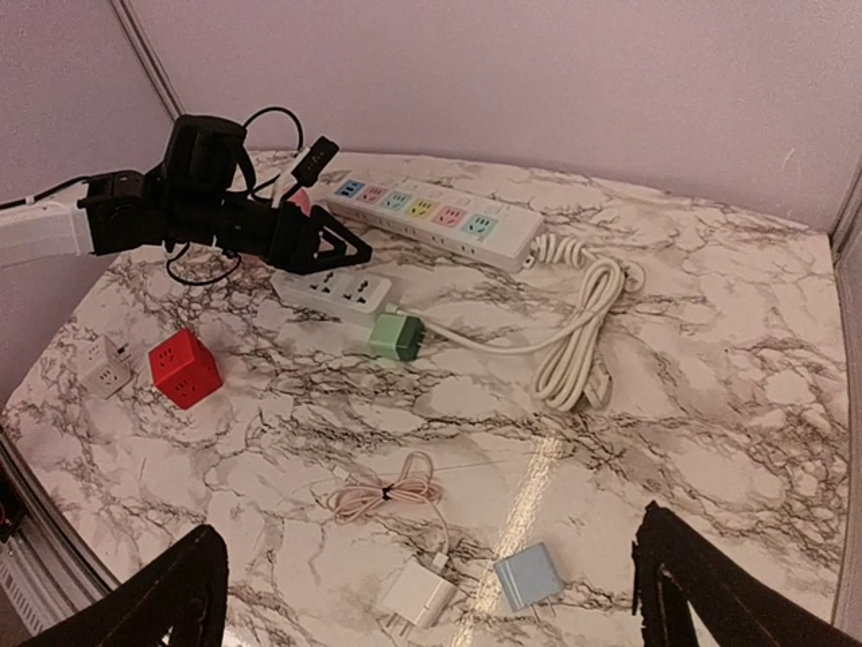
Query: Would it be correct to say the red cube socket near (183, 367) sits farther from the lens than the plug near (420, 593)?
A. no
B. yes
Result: B. yes
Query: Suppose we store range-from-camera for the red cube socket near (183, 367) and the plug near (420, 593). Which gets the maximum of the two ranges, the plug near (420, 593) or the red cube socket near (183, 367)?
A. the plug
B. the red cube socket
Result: B. the red cube socket
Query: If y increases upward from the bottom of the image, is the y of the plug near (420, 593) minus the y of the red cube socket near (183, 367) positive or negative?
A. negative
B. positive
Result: A. negative
